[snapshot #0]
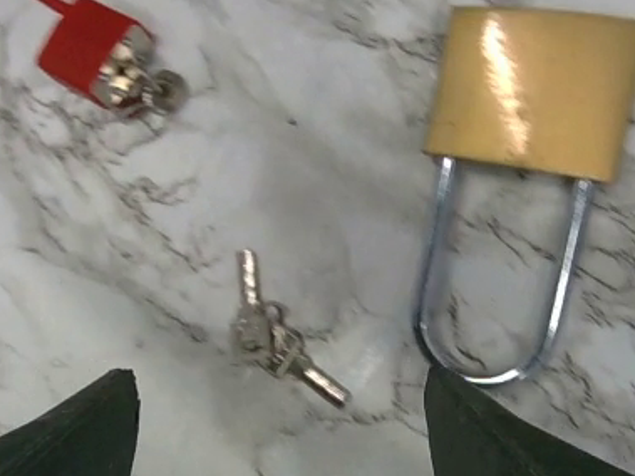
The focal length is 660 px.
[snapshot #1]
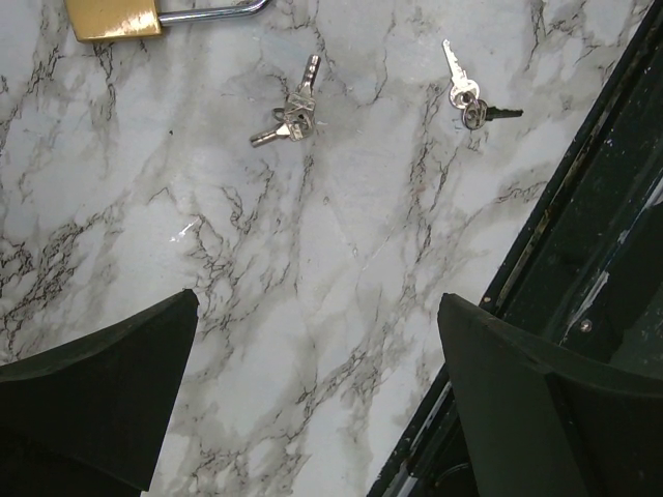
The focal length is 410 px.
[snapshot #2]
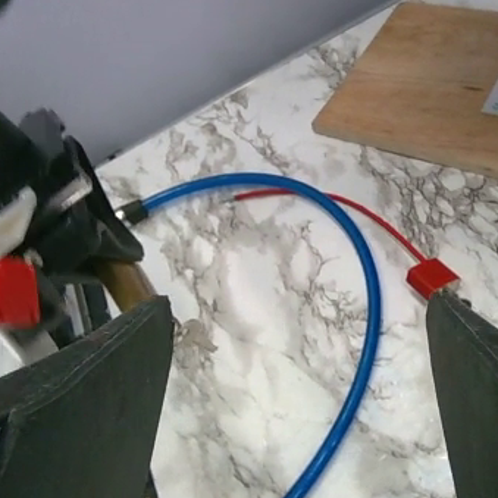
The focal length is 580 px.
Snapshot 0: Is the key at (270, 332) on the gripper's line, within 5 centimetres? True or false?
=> false
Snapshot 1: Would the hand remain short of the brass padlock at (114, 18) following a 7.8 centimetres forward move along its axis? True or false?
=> true
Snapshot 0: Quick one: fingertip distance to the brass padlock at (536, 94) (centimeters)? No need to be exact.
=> about 11 centimetres
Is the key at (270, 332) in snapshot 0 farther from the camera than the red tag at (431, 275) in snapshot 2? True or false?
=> false
